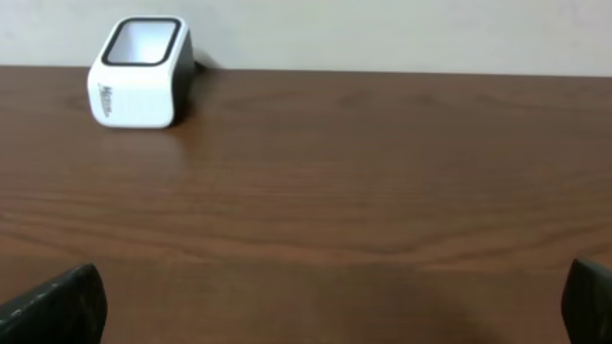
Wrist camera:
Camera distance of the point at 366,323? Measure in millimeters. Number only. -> 282
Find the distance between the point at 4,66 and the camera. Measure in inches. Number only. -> 25.1
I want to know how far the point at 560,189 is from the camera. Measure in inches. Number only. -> 14.9
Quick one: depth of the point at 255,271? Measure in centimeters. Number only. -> 31.9
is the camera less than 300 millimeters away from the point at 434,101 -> no
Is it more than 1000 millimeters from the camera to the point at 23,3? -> no
